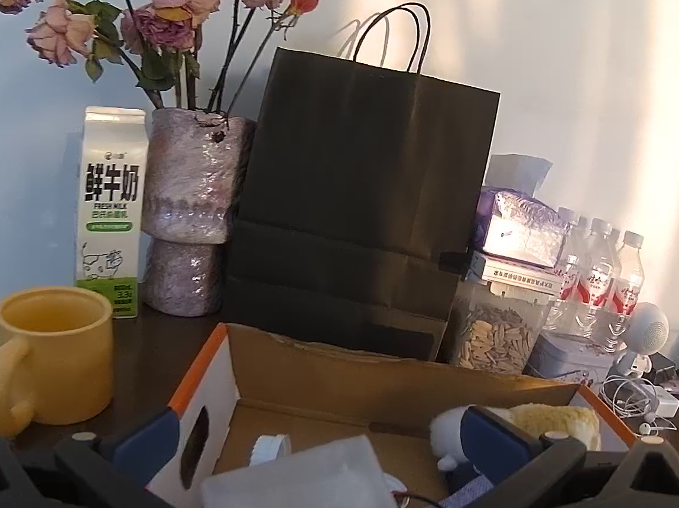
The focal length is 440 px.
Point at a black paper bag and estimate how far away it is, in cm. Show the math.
Pixel: (359, 202)
Opposite edges: (242, 183), (473, 230)
Apparent size = √((473 − 242)² + (230 − 183)²) = 236 px
True size ≈ 25.5 cm
Depth = focal length × true size ÷ apparent size = 440 × 25.5 ÷ 236 = 47.5 cm
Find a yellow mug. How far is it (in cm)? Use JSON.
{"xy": [51, 355], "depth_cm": 25.5}
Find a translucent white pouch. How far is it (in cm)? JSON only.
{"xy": [299, 491], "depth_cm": 18.1}
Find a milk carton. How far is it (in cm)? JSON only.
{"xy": [110, 215], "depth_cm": 42.2}
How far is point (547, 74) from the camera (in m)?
0.50
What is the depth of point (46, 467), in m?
0.08
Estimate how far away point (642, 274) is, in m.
0.53
